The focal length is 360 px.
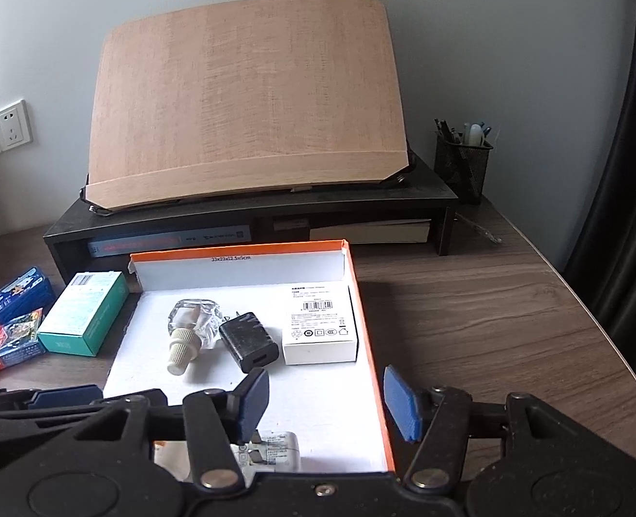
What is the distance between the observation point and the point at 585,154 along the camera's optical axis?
0.568 meters

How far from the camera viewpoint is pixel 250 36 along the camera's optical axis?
378mm

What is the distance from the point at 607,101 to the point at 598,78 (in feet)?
0.189

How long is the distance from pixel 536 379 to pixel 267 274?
10.69 inches

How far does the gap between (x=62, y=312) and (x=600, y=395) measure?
518mm

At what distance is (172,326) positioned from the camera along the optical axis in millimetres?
291

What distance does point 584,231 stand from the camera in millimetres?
613

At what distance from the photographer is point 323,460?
0.696 feet

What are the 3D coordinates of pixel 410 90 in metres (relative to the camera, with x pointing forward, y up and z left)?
(0.500, 0.259, -0.139)

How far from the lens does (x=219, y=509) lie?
46 mm

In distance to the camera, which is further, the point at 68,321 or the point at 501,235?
the point at 501,235

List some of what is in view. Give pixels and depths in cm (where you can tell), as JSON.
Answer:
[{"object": "orange-edged white tray", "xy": [367, 336]}, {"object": "white box", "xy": [321, 323], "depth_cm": 28.2}, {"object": "pen cup", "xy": [463, 161], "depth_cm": 48.5}, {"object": "white charger", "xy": [270, 449], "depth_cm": 18.0}, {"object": "clear bottle", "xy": [190, 323]}, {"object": "teal box", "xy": [83, 319], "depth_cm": 28.8}]

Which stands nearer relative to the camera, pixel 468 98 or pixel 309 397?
pixel 309 397

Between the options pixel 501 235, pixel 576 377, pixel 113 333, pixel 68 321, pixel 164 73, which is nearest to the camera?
pixel 576 377

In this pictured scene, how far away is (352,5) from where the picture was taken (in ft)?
1.264

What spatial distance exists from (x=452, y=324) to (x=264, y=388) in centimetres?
24.6

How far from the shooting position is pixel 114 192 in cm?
35.6

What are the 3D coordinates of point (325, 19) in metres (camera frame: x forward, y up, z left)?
(0.384, 0.303, -0.007)
